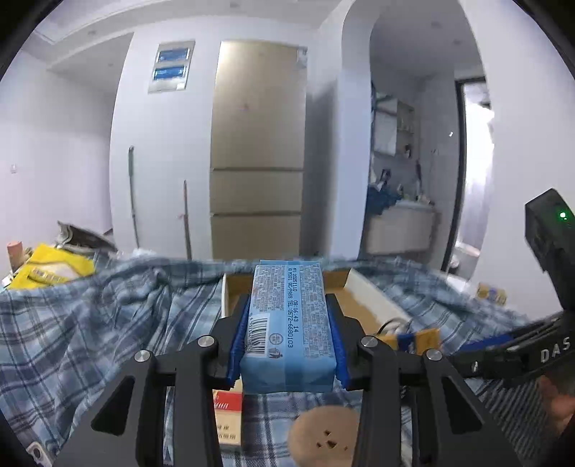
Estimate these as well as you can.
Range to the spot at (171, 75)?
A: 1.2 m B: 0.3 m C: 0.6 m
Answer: A
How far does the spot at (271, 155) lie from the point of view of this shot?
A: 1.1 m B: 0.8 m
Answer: A
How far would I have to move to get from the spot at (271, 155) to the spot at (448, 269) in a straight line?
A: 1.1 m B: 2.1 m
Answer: B
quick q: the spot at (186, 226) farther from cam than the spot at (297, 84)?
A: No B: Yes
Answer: B
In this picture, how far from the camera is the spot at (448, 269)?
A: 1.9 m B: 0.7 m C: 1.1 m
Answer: A
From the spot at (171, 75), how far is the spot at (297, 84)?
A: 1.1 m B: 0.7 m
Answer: A
